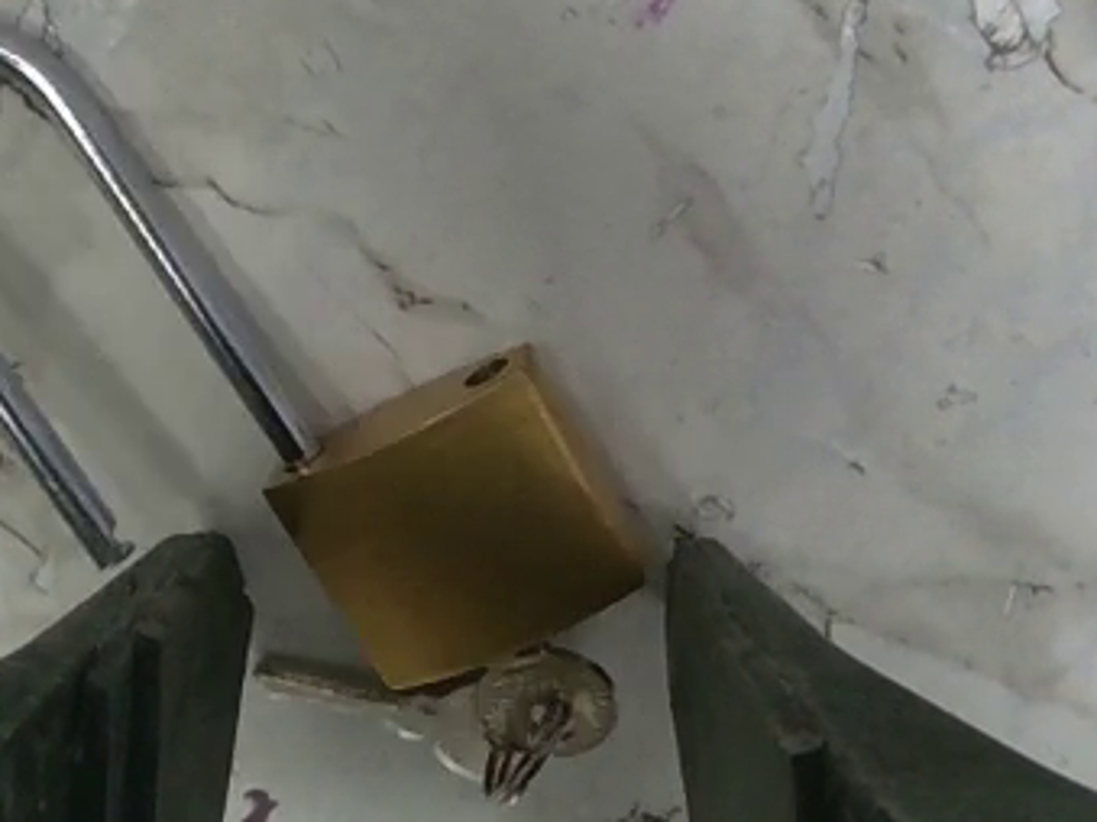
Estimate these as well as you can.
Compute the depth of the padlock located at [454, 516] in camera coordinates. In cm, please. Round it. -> Approx. 14 cm
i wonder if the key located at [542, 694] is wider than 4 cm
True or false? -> False
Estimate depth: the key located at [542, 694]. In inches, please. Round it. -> Approx. 6 in
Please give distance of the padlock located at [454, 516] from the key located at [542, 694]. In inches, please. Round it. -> Approx. 1 in
